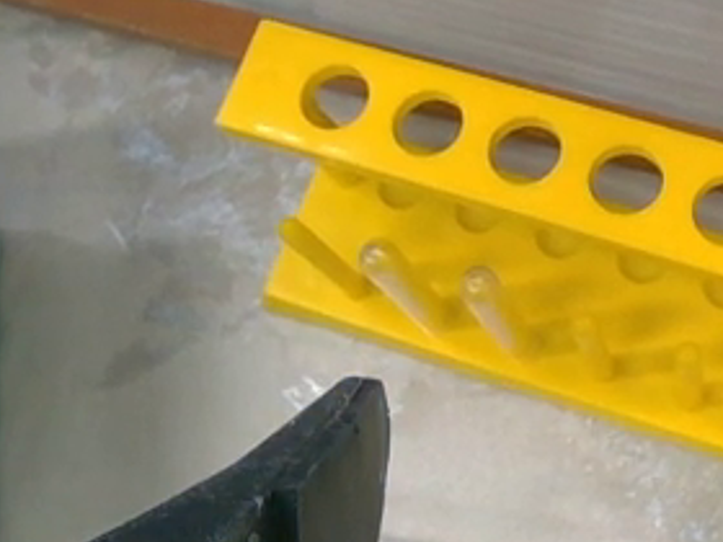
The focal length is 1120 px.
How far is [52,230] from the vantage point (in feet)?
1.566

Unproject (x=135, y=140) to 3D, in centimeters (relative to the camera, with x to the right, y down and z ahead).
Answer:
(-8.8, -5.3, 47.9)

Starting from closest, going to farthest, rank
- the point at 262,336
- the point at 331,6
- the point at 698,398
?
the point at 698,398 < the point at 262,336 < the point at 331,6

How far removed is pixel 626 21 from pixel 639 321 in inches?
4.89

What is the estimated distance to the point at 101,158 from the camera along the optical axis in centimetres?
48.1

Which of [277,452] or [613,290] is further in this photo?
[613,290]

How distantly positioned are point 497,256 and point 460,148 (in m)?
0.076

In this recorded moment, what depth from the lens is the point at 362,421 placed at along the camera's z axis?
133 mm

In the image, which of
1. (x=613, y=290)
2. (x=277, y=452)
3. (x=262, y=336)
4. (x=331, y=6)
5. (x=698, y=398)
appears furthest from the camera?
(x=331, y=6)

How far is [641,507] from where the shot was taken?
37.4 centimetres

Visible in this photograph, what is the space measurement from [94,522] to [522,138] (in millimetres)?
211

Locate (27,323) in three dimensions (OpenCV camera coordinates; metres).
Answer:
(-0.127, 0.021, 0.468)

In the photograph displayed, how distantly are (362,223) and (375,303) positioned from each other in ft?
0.105

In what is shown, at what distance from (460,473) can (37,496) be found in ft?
0.527

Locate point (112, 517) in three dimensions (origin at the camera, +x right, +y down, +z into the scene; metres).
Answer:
(-0.088, 0.090, 0.432)

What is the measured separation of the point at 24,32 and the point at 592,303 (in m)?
0.279

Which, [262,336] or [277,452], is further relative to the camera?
[262,336]

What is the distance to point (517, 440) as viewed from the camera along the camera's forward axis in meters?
0.394

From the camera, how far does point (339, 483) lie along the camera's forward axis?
0.397ft

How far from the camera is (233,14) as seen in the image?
454 mm

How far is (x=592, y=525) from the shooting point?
0.377 m

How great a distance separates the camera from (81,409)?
1.475ft
